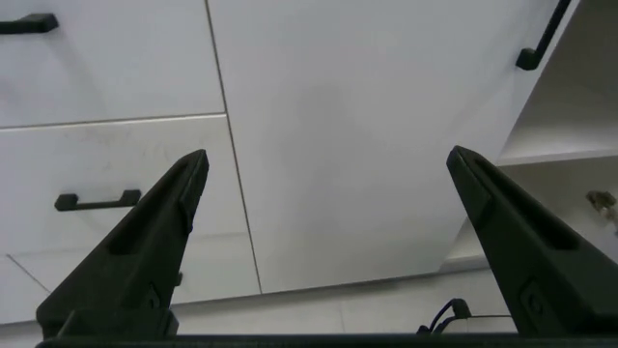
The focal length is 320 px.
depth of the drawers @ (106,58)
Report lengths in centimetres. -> 31.5
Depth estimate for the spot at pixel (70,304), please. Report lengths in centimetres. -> 6.4
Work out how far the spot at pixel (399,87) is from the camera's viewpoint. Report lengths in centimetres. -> 38.0
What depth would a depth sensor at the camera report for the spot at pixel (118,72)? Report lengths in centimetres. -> 32.5
